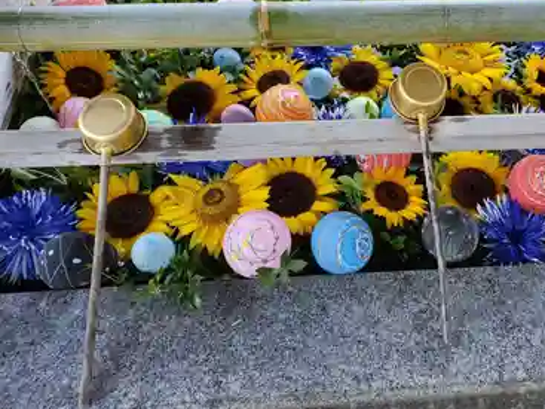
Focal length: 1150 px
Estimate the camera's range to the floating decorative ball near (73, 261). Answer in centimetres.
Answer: Around 141.6 centimetres.
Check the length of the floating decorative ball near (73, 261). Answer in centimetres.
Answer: around 9.6 centimetres
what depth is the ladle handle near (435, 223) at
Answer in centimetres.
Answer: Close to 137.1 centimetres.
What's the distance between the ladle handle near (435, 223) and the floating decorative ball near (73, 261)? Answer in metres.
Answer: Somewhere around 0.449 metres.
